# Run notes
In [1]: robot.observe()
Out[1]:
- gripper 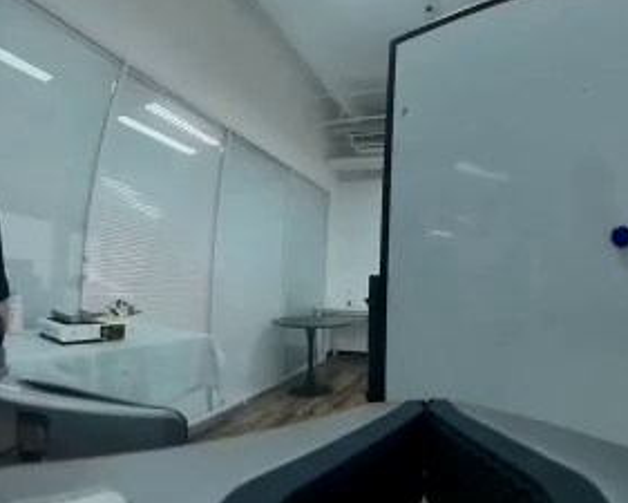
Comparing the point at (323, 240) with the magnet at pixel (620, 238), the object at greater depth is the point at (323, 240).
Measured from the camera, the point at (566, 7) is forty-one centimetres away.
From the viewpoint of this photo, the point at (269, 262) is three hundred fifty-one centimetres away.
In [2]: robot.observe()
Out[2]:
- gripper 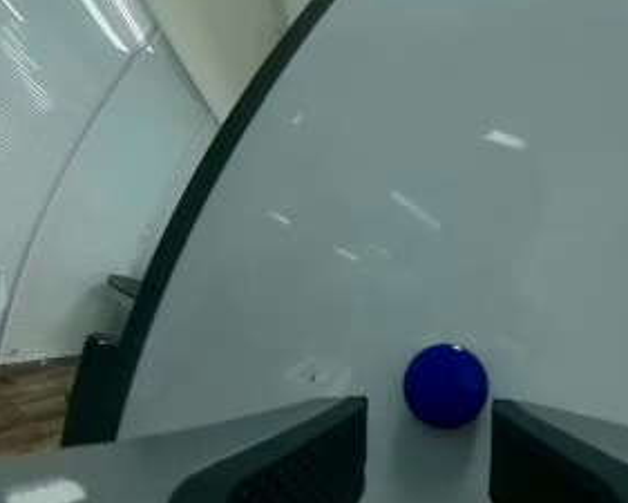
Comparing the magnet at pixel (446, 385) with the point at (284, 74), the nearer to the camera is the magnet at pixel (446, 385).
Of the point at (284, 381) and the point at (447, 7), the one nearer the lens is the point at (284, 381).
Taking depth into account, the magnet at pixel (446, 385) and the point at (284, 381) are seven centimetres apart.
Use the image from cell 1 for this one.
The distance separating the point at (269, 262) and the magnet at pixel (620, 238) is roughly three hundred twenty-nine centimetres.
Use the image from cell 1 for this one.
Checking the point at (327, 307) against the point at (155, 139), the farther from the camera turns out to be the point at (327, 307).
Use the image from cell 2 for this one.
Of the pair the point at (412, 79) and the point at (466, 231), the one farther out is the point at (412, 79).
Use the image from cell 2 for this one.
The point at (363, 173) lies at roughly sixteen centimetres from the camera.
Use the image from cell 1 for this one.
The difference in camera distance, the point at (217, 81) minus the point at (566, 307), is two hundred thirty-eight centimetres.
